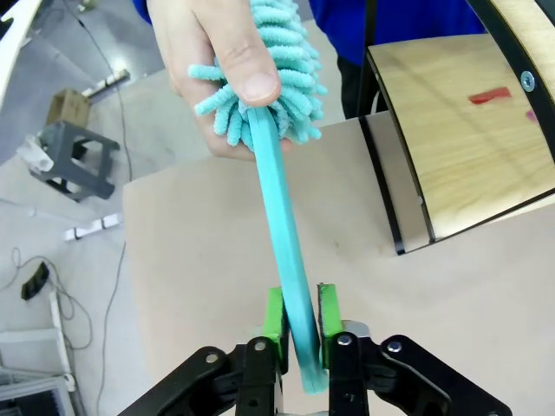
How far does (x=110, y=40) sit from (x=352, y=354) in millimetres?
2636

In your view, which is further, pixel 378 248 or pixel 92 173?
pixel 92 173

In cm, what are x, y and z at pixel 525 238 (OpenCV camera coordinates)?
(35.1, 3.7, 35.8)

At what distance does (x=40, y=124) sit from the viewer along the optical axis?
1.879 meters

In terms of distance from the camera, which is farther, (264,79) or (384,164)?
(384,164)

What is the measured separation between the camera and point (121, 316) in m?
1.388

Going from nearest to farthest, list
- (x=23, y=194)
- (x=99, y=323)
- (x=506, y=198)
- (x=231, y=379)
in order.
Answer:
(x=231, y=379)
(x=506, y=198)
(x=99, y=323)
(x=23, y=194)

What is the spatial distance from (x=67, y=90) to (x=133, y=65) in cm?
47.7

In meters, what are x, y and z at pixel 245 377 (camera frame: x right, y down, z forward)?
(-0.011, 0.050, 0.087)

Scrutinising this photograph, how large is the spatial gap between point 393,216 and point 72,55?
9.147ft

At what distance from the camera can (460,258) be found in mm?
374

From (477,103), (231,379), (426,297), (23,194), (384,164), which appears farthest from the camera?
(23,194)

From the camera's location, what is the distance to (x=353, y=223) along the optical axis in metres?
0.409

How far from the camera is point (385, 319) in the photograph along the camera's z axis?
0.378 meters

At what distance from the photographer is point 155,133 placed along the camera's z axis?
5.264 feet

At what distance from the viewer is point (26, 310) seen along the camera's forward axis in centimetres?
153.2

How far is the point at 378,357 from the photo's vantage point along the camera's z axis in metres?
0.095

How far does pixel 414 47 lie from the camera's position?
27.2 centimetres

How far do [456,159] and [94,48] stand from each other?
264.8cm

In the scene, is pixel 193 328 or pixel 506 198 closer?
pixel 506 198

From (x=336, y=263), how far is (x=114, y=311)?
1.434m

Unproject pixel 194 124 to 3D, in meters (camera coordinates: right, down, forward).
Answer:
(-0.458, -0.465, 1.565)

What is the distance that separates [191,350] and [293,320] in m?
0.353
